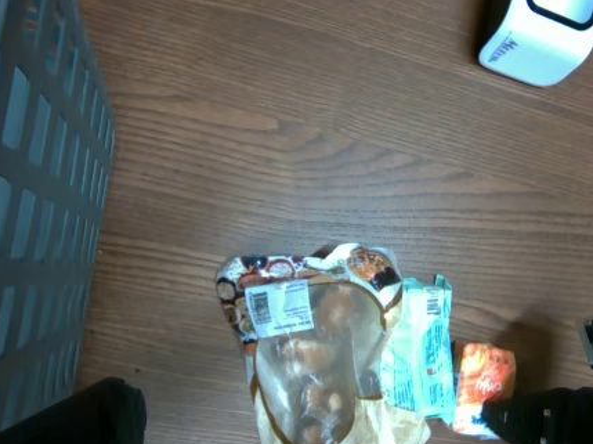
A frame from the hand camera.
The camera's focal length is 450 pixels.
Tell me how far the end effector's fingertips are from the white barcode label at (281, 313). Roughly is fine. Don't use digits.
twenty-five centimetres
